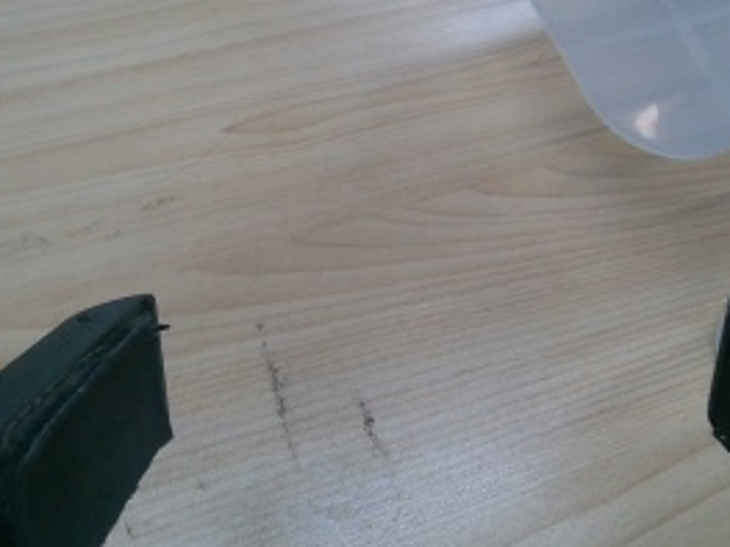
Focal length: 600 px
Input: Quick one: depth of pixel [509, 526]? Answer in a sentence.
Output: I'd say 146 millimeters.
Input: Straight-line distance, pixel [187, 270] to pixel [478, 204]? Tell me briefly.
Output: Around 97 millimeters.
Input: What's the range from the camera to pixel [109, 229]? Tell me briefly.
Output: Estimated at 193 millimeters.
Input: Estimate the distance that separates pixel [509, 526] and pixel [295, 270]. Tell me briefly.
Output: 94 millimeters
